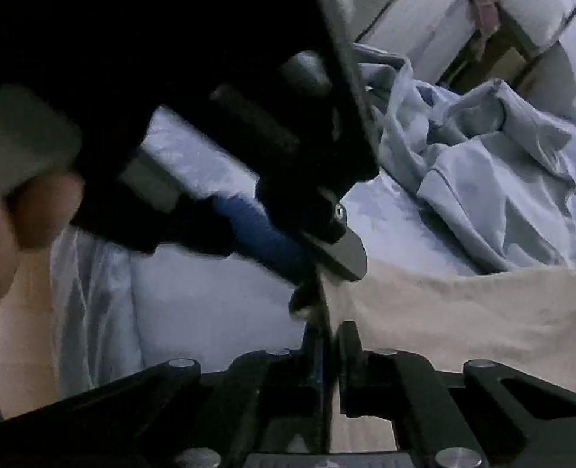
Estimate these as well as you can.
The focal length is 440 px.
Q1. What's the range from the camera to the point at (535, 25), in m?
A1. 0.97 metres

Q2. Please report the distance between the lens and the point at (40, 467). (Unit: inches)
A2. 2 inches

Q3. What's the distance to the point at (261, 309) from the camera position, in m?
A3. 0.20 metres

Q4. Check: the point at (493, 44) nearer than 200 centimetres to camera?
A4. yes

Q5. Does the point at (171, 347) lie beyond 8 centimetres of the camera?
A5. yes

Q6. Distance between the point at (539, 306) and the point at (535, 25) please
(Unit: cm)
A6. 103 centimetres

